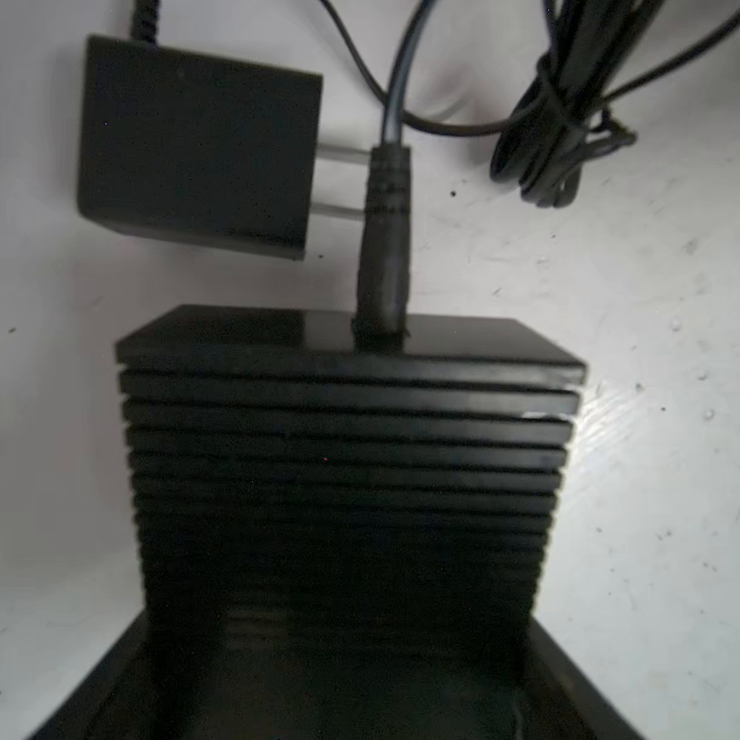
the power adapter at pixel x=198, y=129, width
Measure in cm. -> approx. 4.8 centimeters
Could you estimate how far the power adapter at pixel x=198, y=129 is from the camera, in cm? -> approx. 8.7 centimeters
